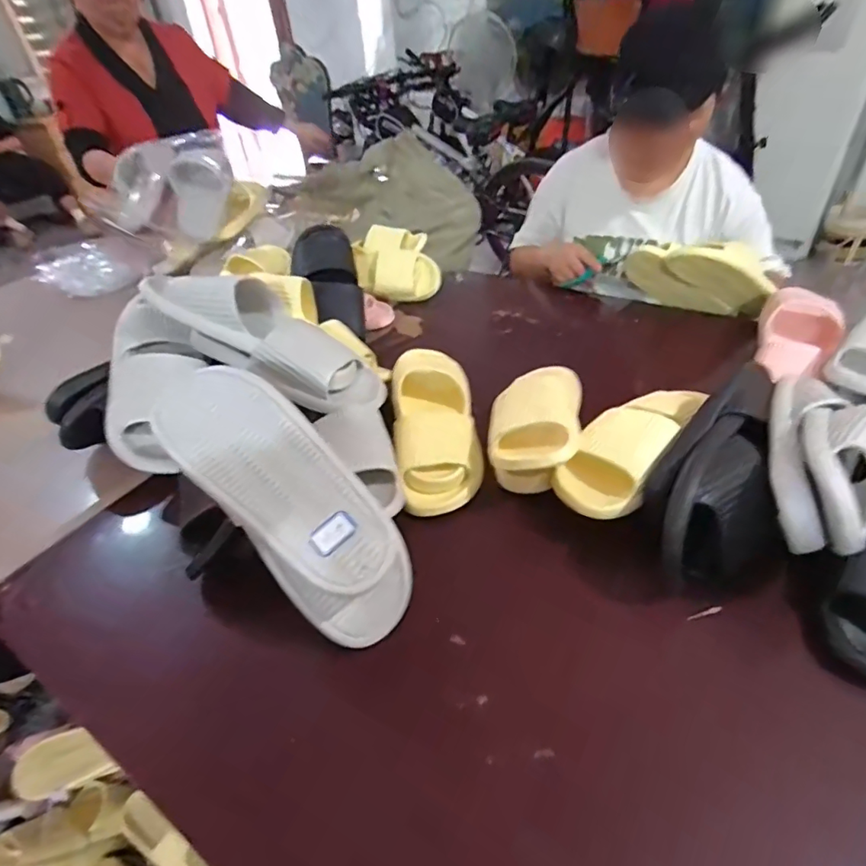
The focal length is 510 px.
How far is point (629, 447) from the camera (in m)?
0.548
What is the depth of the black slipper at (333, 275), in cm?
85.8
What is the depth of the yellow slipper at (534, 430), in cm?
63.0
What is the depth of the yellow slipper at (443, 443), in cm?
65.8
